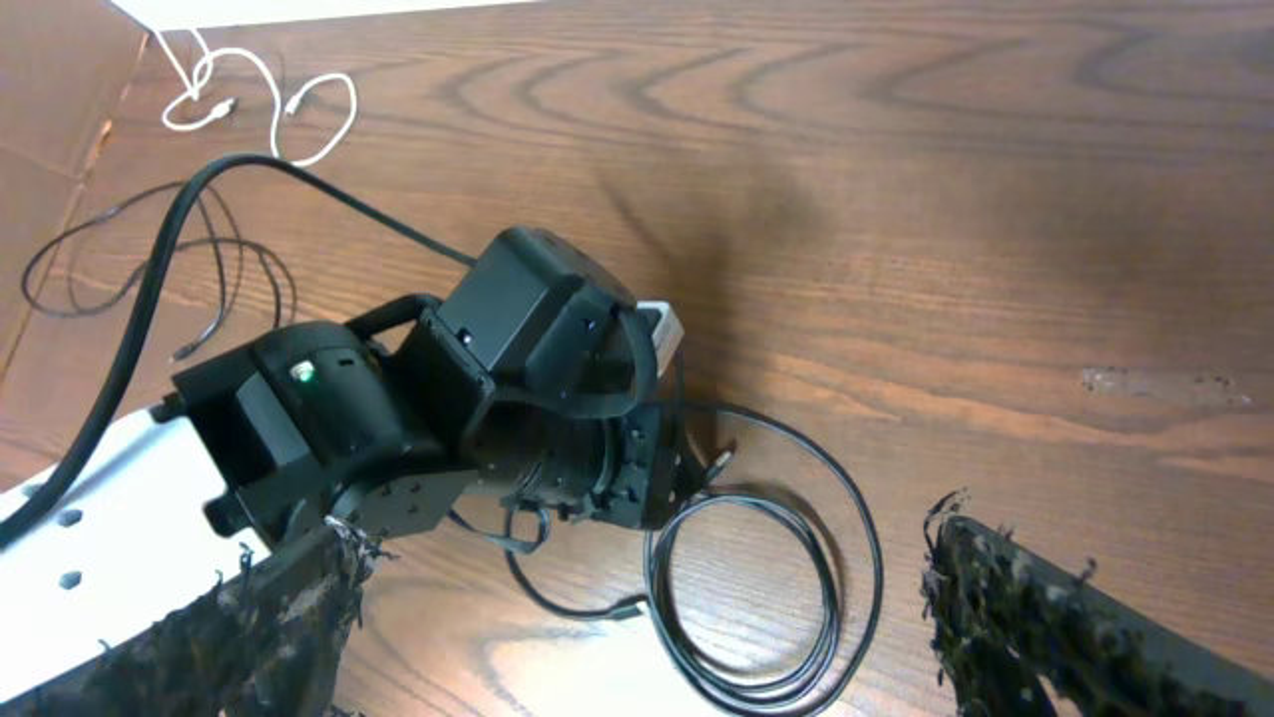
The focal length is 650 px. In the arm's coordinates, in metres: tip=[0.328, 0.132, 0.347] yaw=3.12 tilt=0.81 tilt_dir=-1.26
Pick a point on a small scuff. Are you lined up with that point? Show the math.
Small scuff: at (1175, 387)
Where the gripper would land if lowered straight down: (816, 579)
Gap right in the picture ≈ 0.213 m
Gap up in the picture ≈ 0.107 m
Picture right, in the arm's axes = (cos(yaw), sin(yaw)) = (cos(3.12), sin(3.12)) = (-1.000, 0.022)
Picture up, in the arm's axes = (-sin(yaw), cos(yaw)) = (-0.022, -1.000)
Move = gap right × picture right + gap up × picture up = 0.213 × (-1.000, 0.022) + 0.107 × (-0.022, -1.000) = (-0.215, -0.102) m
Target = tip + move = (0.328, 0.132) + (-0.215, -0.102) = (0.113, 0.030) m
Length of the move = √((-0.215)² + (-0.102)²) = 0.238 m
Lined up (within 0.02 m)? 0.238 ≥ 0.02, so no
